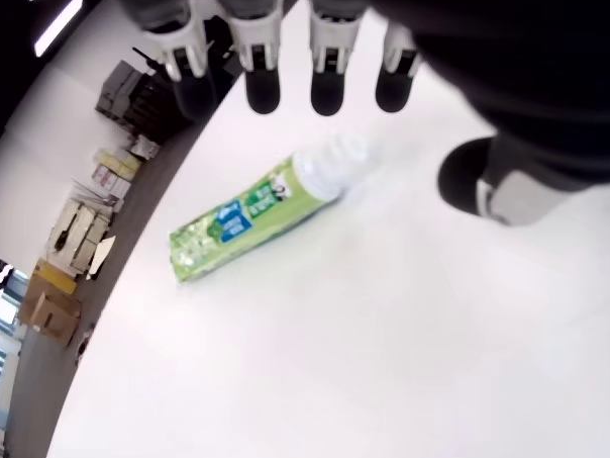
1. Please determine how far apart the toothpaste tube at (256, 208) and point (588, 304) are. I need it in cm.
14 cm
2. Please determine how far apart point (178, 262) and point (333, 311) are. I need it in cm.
12 cm
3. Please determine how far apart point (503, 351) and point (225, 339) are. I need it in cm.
13 cm
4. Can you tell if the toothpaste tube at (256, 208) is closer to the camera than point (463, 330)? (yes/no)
no
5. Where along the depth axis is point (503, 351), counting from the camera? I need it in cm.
9 cm
